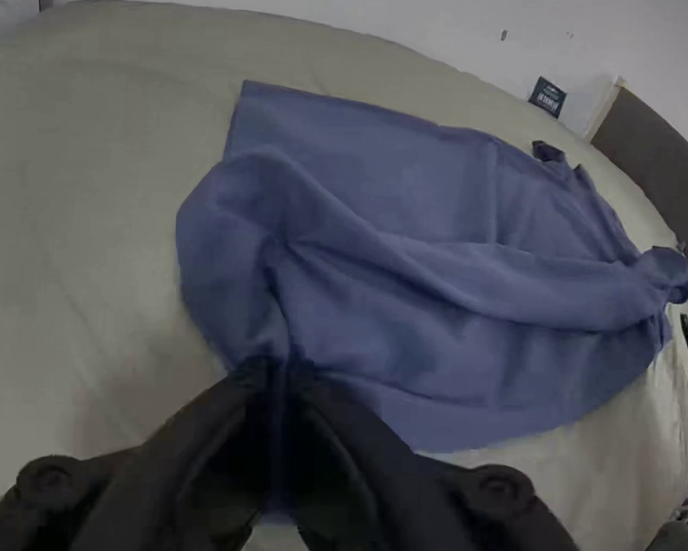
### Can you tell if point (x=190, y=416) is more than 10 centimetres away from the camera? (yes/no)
No.

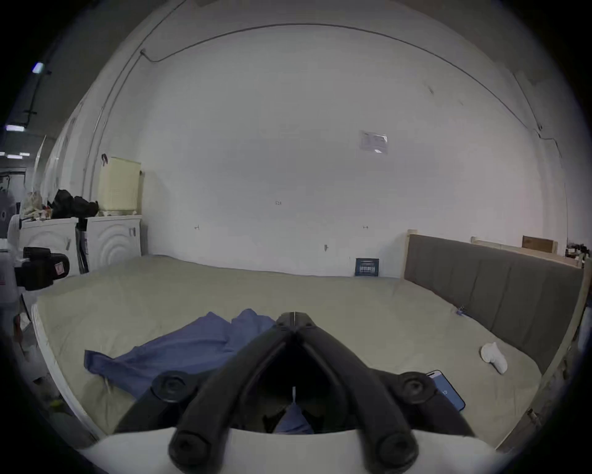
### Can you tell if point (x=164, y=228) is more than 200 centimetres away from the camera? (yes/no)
No.

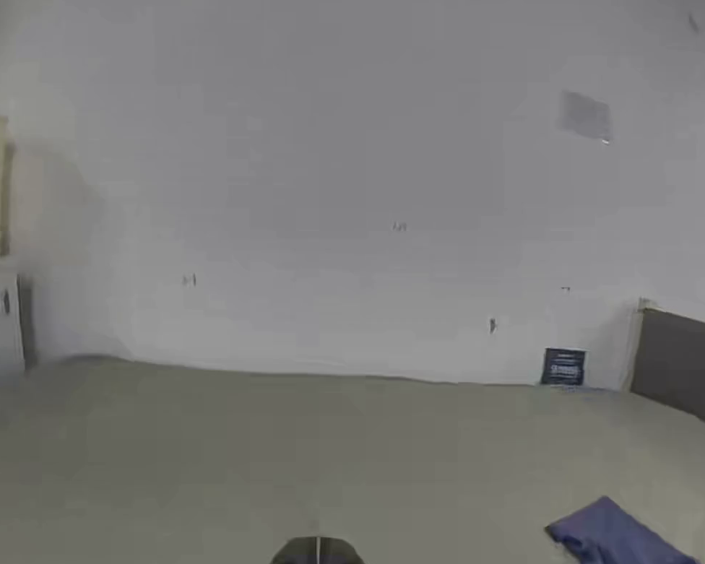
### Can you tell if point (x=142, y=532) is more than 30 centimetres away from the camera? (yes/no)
Yes.

